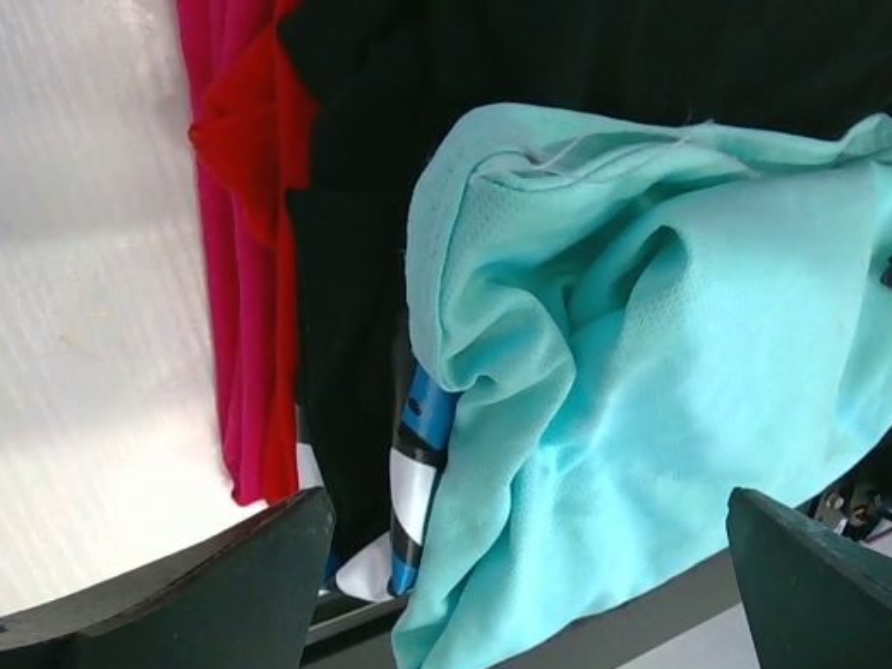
How far left or right of the fingertips is the teal cloth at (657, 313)?
Answer:
It comes to 3.2 cm to the right.
Suppose you drive the end effector forward by 2 cm. Would you still come up short of the teal cloth? Write 1 for yes and 0 for no.
Answer:
1
